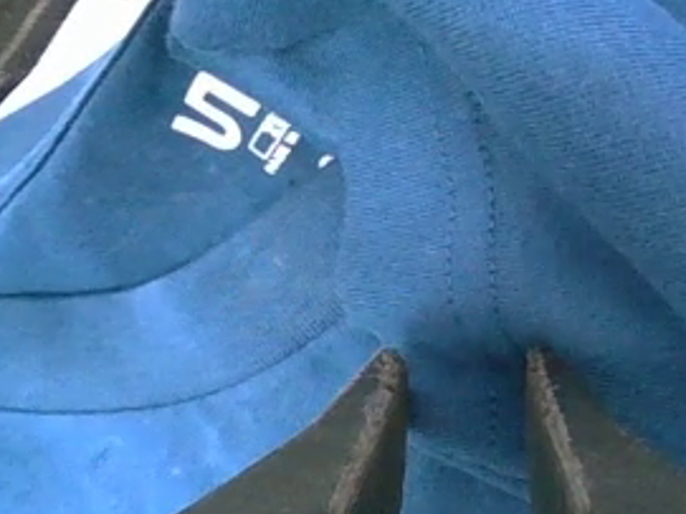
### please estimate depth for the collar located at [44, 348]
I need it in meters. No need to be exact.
0.17 m

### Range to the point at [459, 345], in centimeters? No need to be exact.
14 cm

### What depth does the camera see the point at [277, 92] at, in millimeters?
146 mm

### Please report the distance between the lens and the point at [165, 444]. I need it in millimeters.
164 mm

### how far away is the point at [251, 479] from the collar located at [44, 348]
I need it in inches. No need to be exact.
3 in

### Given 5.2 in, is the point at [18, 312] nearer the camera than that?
no

